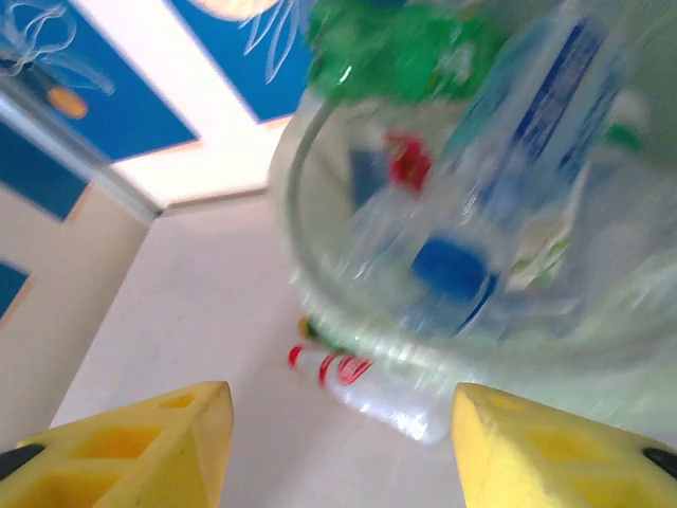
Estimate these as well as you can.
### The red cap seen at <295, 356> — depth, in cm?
50.1 cm

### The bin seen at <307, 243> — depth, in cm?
23.1 cm

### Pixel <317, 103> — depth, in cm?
28.2 cm

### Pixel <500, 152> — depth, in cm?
18.3 cm

